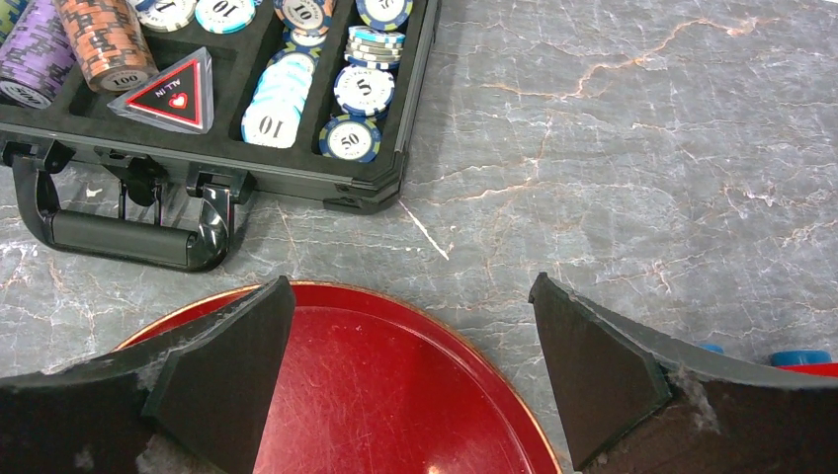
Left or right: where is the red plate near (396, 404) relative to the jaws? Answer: left
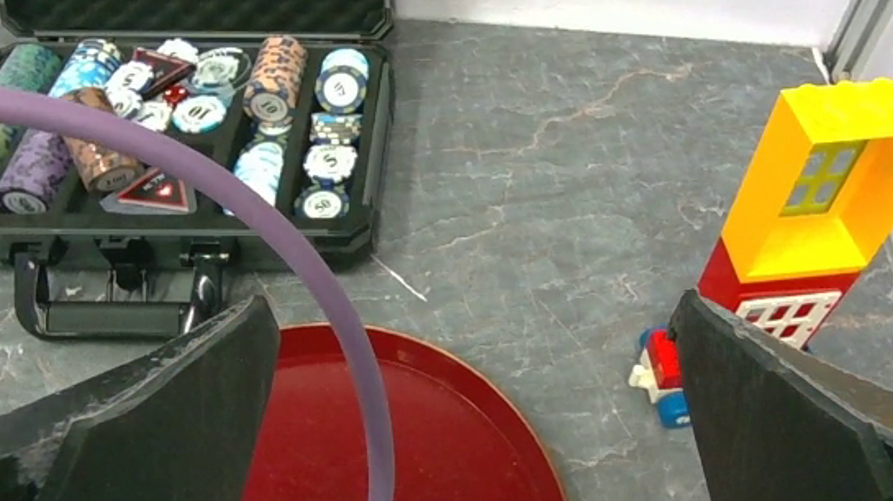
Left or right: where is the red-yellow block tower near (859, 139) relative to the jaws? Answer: right
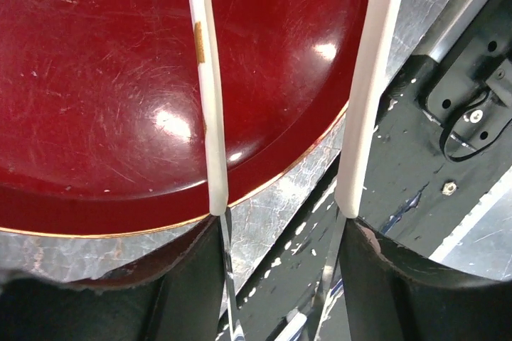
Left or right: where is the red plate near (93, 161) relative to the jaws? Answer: left
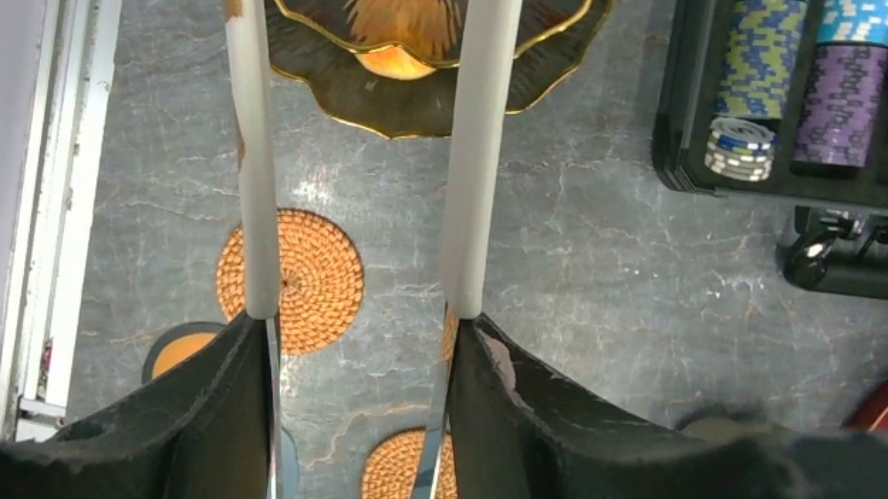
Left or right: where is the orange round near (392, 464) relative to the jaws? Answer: right
